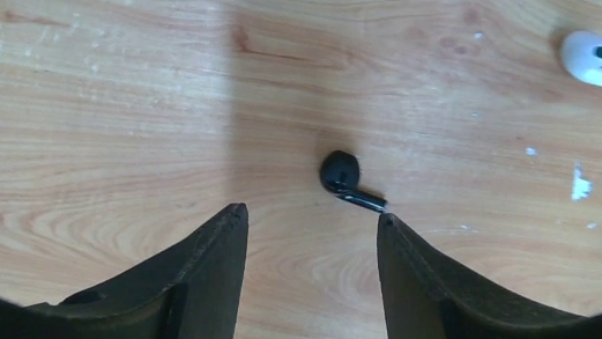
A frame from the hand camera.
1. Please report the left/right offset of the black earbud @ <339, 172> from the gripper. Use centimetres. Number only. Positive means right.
1.1
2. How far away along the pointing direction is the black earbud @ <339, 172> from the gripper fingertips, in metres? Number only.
0.024
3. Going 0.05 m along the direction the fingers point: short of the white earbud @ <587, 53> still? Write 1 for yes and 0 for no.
0
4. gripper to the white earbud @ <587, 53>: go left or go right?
right
